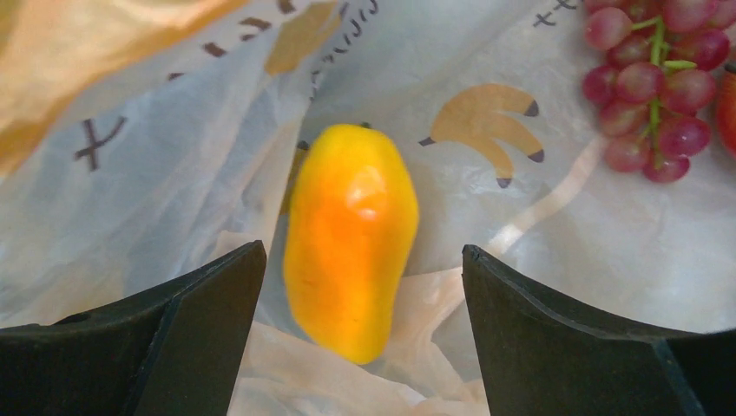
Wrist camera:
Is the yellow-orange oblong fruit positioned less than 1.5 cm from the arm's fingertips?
No

